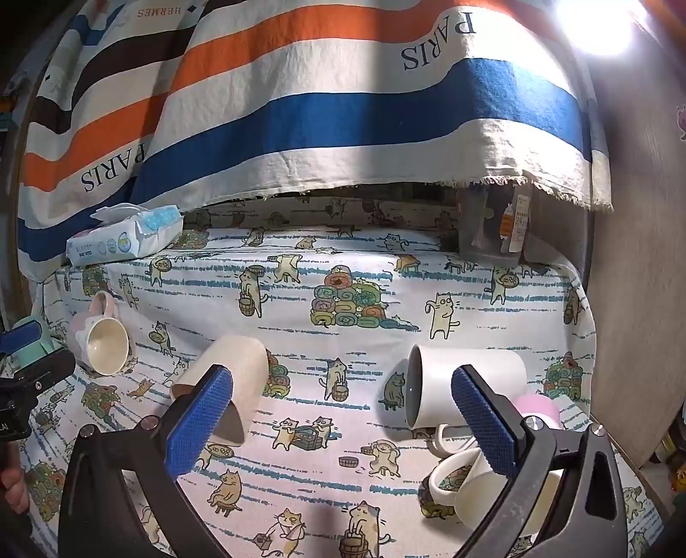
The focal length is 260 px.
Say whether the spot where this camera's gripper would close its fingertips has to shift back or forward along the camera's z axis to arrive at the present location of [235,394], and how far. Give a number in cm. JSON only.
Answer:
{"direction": "forward", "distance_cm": 6.9}

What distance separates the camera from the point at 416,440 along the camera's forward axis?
0.692 ft

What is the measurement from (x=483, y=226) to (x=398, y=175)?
10.6 centimetres

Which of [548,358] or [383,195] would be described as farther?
[383,195]

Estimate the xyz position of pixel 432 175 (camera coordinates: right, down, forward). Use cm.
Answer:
(9.2, -11.8, 24.4)

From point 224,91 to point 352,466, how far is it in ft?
1.407

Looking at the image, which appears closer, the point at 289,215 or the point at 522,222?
the point at 522,222

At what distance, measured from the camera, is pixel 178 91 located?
222 mm

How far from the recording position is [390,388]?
0.273 meters

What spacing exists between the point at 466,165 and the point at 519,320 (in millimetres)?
183

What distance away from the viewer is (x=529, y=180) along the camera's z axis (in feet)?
0.515

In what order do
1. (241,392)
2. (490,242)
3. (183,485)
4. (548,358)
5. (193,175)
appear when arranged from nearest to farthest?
(183,485)
(241,392)
(490,242)
(548,358)
(193,175)

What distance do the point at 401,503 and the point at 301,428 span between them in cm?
11.9

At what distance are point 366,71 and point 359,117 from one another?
0.206ft

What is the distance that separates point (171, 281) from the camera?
261 millimetres

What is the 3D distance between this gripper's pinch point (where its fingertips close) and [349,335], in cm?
14.0

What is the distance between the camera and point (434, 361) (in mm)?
210

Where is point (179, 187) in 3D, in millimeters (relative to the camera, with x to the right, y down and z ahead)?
(-238, -148, 308)

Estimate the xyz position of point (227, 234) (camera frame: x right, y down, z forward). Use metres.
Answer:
(-0.166, -0.079, 0.344)

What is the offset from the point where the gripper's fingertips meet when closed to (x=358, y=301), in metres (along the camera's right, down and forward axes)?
(0.013, -0.025, 0.128)

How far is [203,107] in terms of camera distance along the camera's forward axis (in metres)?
0.243

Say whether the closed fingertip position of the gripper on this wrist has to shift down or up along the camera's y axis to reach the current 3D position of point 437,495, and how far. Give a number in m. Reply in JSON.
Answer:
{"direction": "down", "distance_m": 0.109}

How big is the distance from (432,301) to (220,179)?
0.298 m

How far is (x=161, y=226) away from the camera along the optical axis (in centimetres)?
29.4

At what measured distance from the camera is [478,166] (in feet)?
0.565

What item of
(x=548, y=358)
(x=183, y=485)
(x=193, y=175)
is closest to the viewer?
(x=183, y=485)
